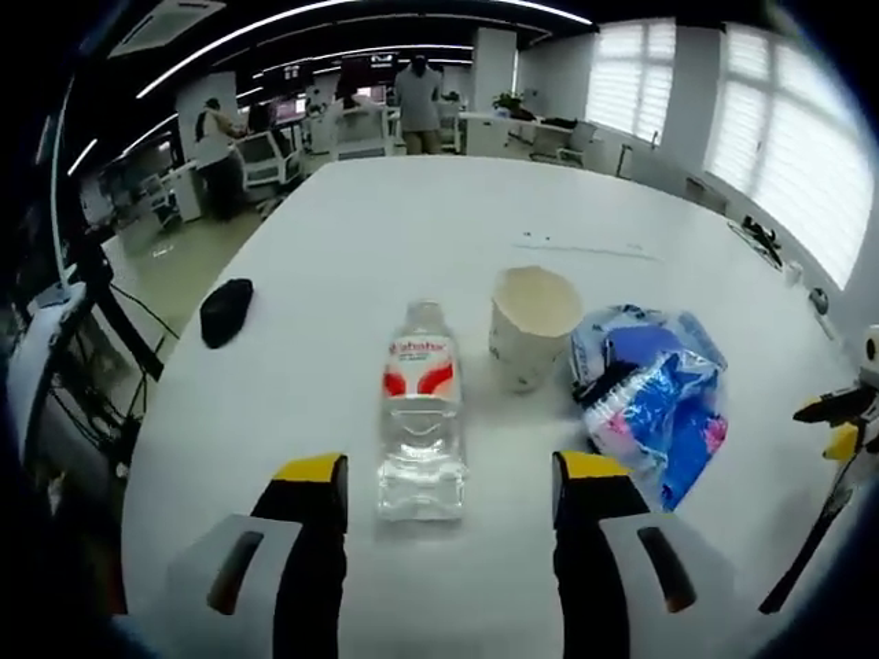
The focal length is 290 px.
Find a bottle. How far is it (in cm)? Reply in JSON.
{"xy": [422, 470], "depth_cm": 14.9}
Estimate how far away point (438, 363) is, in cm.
18.2
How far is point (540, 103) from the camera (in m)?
4.196
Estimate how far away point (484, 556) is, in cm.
14.2
